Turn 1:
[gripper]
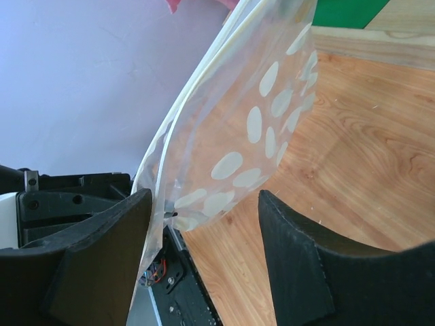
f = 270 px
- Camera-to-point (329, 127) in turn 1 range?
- Depth: 42.4 cm.
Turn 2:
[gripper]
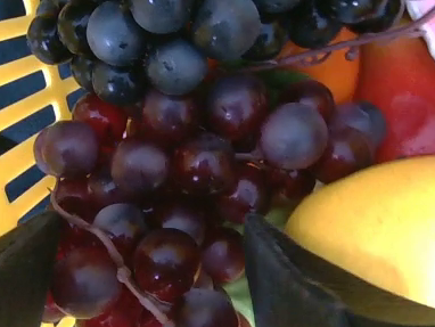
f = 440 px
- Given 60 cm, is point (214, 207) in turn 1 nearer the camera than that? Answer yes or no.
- yes
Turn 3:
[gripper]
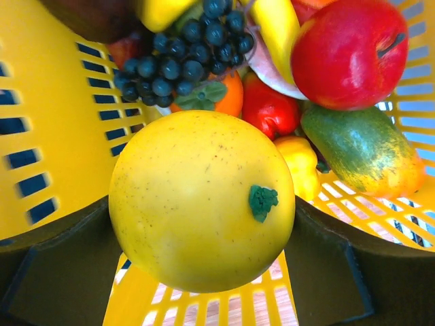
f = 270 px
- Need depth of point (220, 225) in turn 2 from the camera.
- 15.4 cm from the camera.
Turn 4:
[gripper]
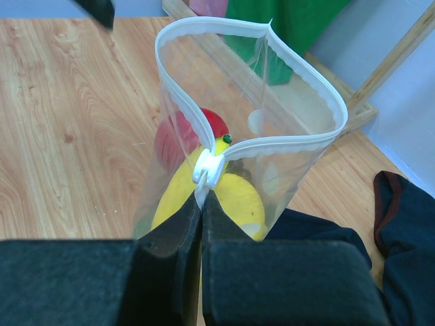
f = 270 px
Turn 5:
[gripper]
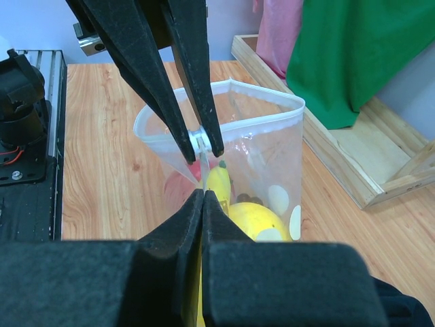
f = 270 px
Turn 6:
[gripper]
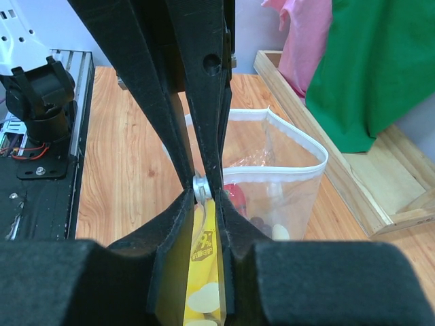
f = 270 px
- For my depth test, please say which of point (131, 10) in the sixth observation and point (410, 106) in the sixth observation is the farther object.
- My answer is point (410, 106) in the sixth observation.
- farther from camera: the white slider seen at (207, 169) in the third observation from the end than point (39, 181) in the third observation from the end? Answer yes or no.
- no
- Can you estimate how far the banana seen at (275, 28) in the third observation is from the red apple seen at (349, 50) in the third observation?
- About 7.4 cm apart.
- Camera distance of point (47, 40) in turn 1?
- 56.7 cm.
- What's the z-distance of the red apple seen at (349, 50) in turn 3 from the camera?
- 17.1 cm, roughly.
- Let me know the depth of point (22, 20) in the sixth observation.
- Roughly 34.3 cm from the viewpoint.
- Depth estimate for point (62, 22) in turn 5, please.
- 61.3 cm or so.
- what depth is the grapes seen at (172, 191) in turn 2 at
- It's 14.4 cm away.
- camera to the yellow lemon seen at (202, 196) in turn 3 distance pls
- 9.1 cm or so.
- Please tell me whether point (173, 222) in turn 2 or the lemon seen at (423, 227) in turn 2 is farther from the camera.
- Farther: point (173, 222) in turn 2
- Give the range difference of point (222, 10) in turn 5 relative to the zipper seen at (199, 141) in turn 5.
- That's about 56.8 cm.
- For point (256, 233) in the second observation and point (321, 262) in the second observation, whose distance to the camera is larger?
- Point (256, 233) in the second observation is the farther one.
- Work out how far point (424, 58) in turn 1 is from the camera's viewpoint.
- Roughly 33.6 cm from the viewpoint.
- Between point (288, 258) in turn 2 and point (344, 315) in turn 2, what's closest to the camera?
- Point (344, 315) in turn 2 is closer to the camera.
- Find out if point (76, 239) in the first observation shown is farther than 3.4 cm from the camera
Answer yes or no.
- yes
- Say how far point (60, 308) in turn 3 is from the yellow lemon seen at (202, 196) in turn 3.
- Estimated: 5.5 cm.
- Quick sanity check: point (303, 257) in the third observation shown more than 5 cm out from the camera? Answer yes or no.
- yes
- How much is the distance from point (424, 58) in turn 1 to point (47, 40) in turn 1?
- Approximately 68.6 cm.
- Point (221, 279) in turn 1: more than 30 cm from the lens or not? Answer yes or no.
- yes
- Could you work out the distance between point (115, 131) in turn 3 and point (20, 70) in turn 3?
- About 9.8 cm, straight-line.
